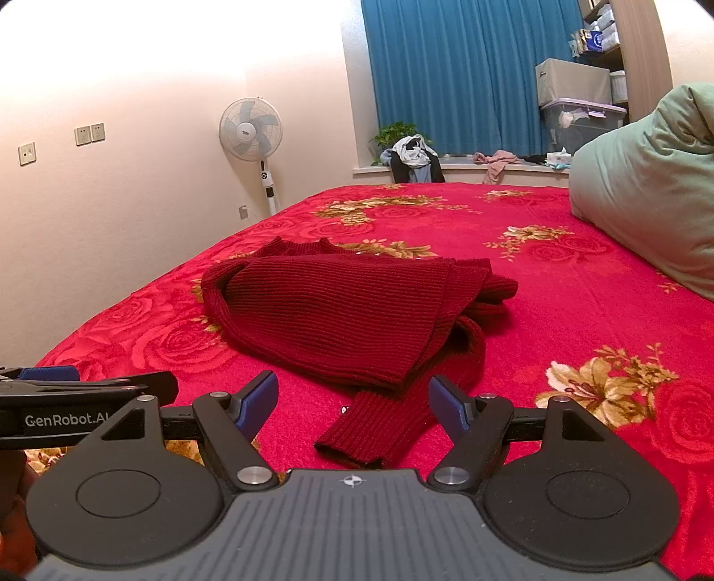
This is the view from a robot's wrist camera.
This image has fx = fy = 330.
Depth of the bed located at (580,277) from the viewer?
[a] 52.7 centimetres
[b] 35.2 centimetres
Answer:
[a]
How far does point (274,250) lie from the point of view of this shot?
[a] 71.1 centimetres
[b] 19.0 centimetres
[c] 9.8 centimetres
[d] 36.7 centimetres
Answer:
[a]
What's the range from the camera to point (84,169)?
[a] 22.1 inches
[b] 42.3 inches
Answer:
[b]
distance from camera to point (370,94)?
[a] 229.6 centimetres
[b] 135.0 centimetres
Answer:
[a]
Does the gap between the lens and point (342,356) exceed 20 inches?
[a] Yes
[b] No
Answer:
[b]
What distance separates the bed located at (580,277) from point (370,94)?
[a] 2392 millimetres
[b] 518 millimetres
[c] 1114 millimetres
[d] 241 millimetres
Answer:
[a]
